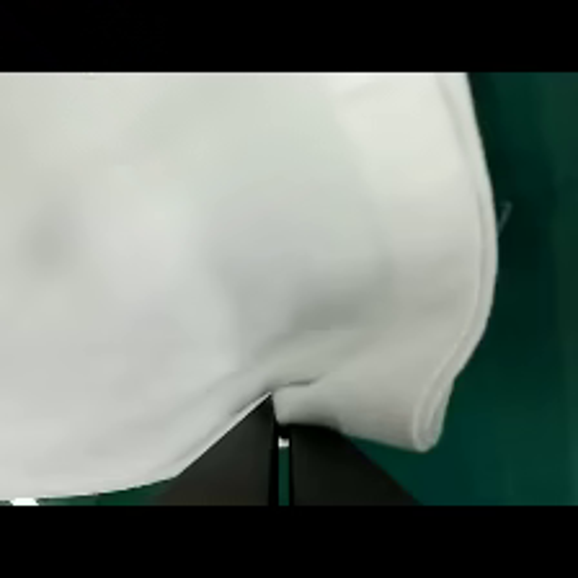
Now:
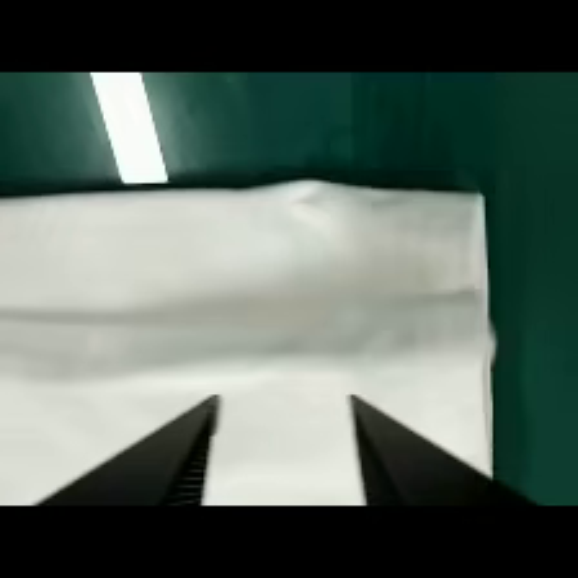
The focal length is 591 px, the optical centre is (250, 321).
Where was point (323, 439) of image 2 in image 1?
out of view
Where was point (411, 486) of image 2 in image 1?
on the gripper
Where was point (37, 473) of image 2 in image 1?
out of view
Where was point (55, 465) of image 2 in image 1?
out of view
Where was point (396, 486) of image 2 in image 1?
on the gripper
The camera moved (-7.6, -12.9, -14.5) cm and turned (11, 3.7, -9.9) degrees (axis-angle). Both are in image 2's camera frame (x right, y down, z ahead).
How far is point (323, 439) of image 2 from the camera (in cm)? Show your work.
In image 1: out of view, so can't triangulate
Estimated depth: about 26.8 cm
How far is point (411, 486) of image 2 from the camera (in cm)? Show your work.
In image 1: it moves with the camera, so can't triangulate
Estimated depth: about 11.4 cm
